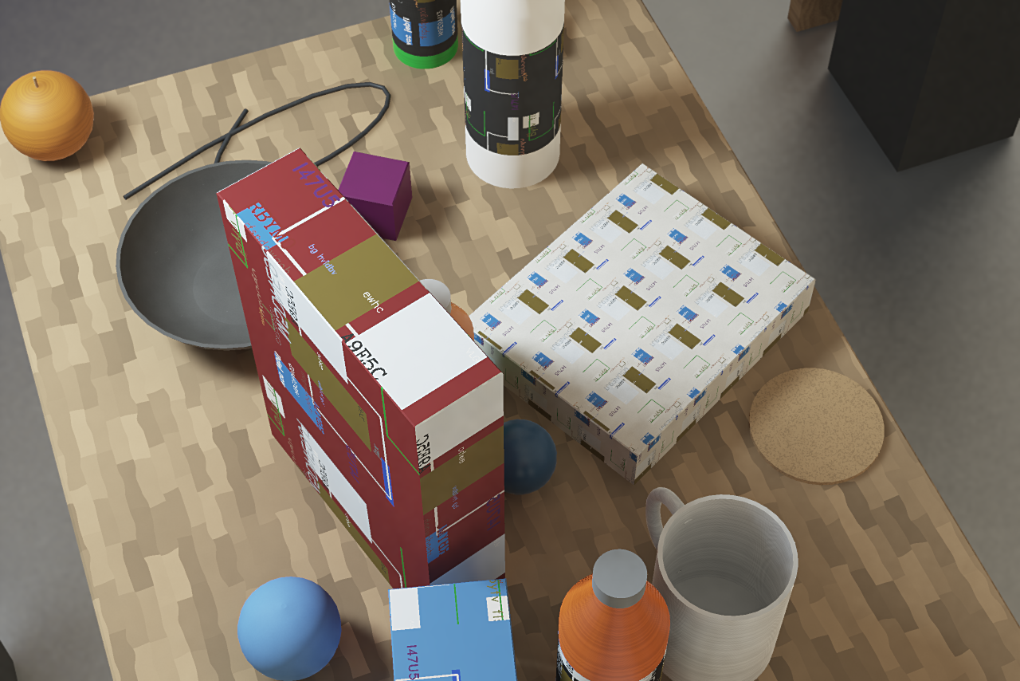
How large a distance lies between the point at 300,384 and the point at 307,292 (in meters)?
0.127

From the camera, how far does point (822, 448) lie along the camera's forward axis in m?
1.187

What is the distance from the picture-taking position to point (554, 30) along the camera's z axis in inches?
47.50

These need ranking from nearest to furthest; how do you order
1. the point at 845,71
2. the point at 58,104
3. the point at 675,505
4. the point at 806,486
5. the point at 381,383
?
the point at 381,383 → the point at 675,505 → the point at 806,486 → the point at 58,104 → the point at 845,71

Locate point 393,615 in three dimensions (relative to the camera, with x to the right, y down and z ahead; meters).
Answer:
(-0.069, 0.163, 0.986)

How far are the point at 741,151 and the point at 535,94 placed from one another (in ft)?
4.550

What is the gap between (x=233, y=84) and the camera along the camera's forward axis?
1.394 m

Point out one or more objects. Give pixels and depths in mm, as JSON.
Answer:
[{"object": "box", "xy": [369, 379], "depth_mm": 908}, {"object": "block", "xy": [378, 191], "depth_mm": 1270}]

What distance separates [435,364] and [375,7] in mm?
1954

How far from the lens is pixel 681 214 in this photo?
126.0cm

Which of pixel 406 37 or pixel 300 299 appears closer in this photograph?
pixel 300 299

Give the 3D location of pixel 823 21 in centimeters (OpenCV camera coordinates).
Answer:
(51.5, -52.3, 273.1)

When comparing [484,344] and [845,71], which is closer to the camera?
[484,344]

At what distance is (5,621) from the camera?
213.7cm

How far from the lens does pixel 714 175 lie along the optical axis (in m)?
1.337

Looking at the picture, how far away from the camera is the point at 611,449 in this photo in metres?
1.163

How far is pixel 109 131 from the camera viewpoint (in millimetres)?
1365

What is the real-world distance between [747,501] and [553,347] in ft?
0.704
